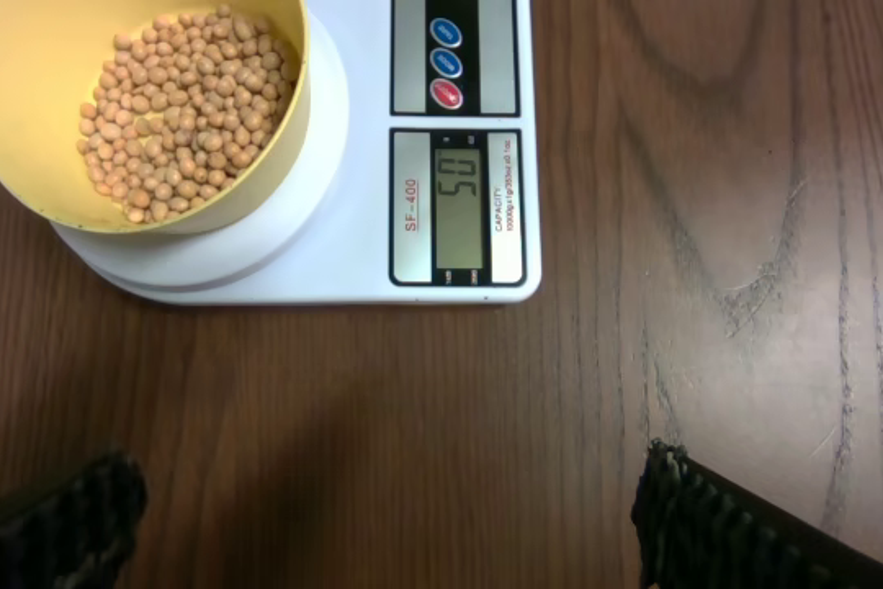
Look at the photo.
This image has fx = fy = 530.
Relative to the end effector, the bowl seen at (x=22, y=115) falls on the left.
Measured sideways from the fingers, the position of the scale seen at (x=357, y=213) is 1.4 centimetres to the left.
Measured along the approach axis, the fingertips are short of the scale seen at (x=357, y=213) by 13.9 centimetres.
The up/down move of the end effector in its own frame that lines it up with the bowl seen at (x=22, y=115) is 4.7 centimetres up.
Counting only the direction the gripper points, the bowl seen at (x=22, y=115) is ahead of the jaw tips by 12.8 centimetres.
